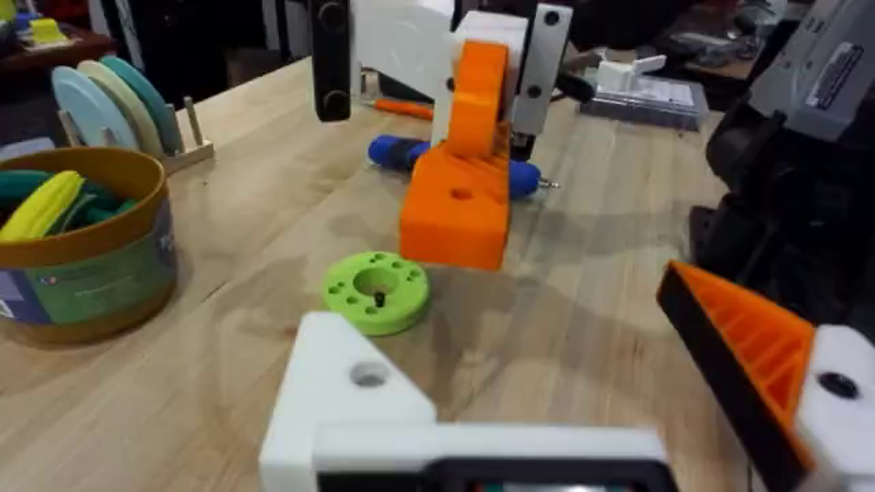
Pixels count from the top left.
[request] What's the grasp width for the bright green disc? (in centimeters) No need to be exact. Tell me briefly.
[reply] Best guess: 8 centimetres.
[request] Out of the blue screwdriver and the bright green disc, which one is the farther away? Answer in a sentence.
[reply] The farther one is the blue screwdriver.
[request] Camera-to-white holder at [186, 157] range? (in centimeters) No need to be exact. Tell me briefly.
[reply] 58 centimetres from the camera.
